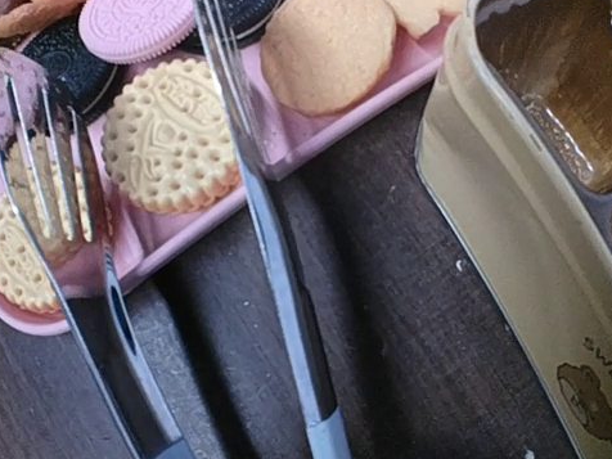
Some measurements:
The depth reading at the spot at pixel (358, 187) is 12.1 cm.
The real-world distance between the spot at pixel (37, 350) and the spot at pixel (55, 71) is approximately 9.1 cm.
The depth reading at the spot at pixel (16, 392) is 11.8 cm.
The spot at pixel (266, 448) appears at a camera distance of 10.9 cm.
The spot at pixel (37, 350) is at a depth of 12.0 cm.
